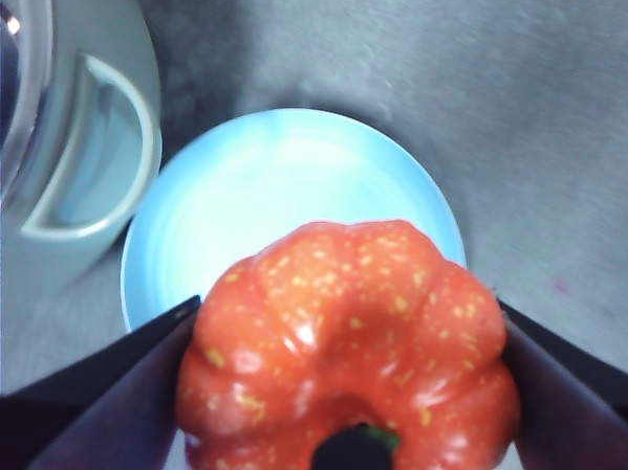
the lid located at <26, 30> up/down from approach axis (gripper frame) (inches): 2.9 up
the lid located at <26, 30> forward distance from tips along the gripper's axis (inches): 2.3
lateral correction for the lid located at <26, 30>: left
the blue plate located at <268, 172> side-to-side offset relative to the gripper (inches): 1.9 to the left
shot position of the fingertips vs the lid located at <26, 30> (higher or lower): lower
